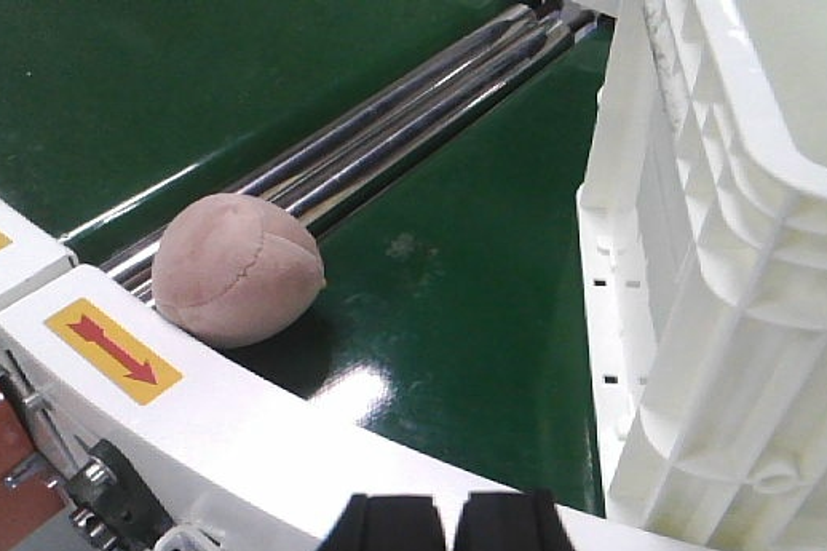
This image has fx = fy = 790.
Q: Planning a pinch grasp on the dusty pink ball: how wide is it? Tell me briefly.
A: Somewhere near 3.2 inches.
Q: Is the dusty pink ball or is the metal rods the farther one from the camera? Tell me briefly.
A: The metal rods, by depth.
